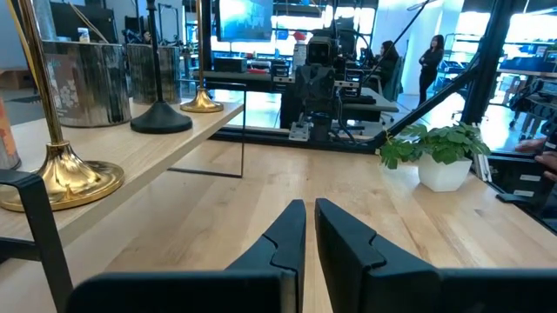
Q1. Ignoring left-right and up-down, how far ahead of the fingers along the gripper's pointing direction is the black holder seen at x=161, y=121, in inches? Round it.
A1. 8 in

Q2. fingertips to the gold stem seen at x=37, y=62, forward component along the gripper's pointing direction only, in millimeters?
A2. 68 mm

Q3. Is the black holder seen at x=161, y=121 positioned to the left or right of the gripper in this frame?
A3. left

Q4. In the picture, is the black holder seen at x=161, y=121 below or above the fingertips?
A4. above

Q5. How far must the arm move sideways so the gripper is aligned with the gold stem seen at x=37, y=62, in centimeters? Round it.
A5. left by 15 cm

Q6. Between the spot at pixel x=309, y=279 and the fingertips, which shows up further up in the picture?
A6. the fingertips

